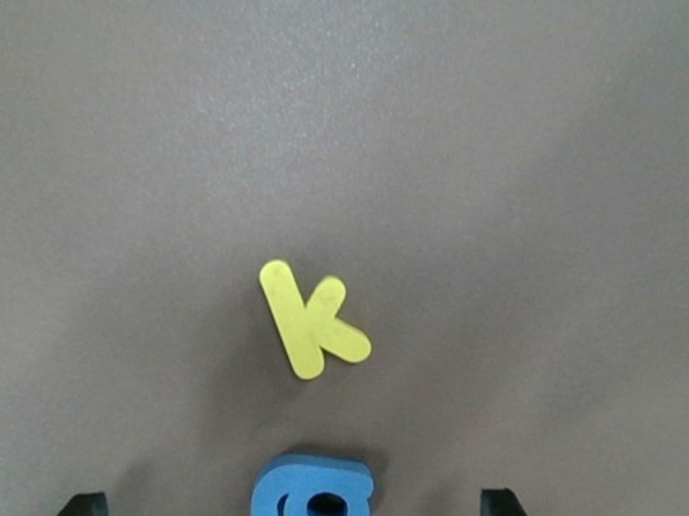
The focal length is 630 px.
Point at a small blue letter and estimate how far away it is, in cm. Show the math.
Position in the image: (313, 495)
Edges: (252, 494), (368, 509)
Size in pixels = √((368 - 252)² + (509 - 494)²) = 117 px
Real size ≈ 3.2 cm
Depth = focal length · real size / size in pixels = 630 · 3.2 / 117 = 17.2 cm
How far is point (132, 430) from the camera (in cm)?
17.5
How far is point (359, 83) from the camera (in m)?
0.172
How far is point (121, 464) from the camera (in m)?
0.176
